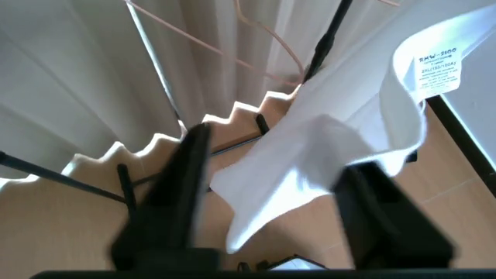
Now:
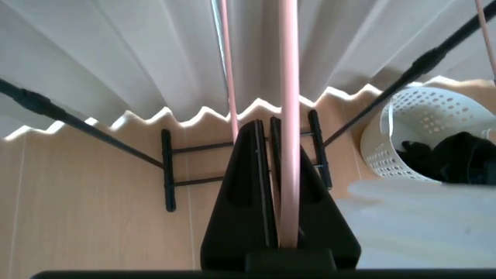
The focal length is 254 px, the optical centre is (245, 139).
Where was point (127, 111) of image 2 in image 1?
[76, 155]
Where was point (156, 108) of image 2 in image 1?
[106, 144]
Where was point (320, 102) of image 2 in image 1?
[264, 106]
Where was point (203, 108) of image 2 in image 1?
[155, 135]
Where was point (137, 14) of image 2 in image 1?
[66, 51]
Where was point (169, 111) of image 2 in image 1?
[121, 145]
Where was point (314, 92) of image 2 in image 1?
[255, 98]
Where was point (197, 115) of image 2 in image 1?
[150, 142]
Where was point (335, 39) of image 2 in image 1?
[259, 46]
